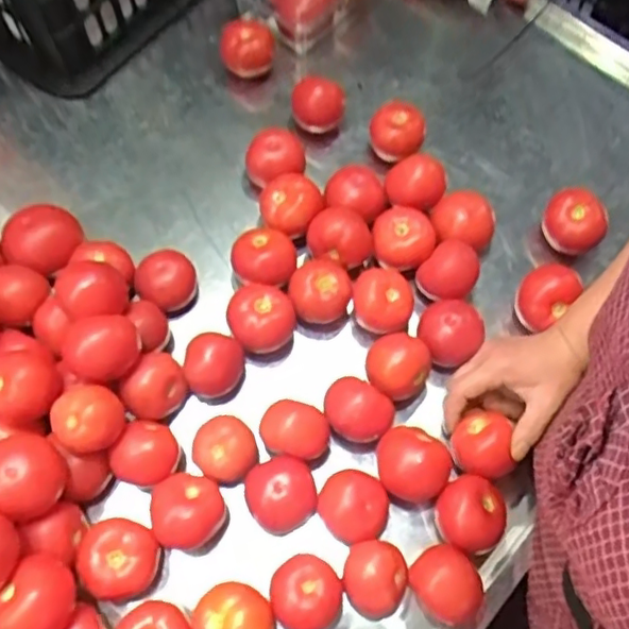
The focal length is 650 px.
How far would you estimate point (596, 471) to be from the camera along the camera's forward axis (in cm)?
29.7

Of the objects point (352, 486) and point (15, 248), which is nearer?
point (352, 486)

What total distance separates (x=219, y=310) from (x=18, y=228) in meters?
0.222

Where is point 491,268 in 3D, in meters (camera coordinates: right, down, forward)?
(0.187, -0.049, 0.687)

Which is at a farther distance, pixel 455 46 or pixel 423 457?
pixel 455 46

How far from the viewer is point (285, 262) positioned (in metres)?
0.657

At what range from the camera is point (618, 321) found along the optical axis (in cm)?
33.1

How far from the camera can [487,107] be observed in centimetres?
77.5

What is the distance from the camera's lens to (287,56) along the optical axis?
2.596ft

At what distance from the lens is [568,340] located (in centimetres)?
57.7

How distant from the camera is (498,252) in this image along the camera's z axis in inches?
27.50

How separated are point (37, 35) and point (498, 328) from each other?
58.8cm

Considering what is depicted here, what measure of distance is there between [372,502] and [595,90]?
58.4 centimetres

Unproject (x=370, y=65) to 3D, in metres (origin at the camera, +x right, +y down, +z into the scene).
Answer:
(0.067, -0.299, 0.792)

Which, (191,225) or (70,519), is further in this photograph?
(191,225)

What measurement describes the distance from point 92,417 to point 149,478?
0.266ft

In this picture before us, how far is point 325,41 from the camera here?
800 mm

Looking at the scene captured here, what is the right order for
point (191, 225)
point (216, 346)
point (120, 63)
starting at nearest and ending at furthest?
point (216, 346), point (191, 225), point (120, 63)

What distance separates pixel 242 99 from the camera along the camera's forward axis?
2.505 feet

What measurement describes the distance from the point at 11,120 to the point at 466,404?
1.853 feet

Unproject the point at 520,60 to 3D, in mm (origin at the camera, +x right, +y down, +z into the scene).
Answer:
(254, -315, 810)

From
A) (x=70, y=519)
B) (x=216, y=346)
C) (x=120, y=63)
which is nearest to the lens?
(x=70, y=519)

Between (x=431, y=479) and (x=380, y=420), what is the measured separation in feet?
0.221
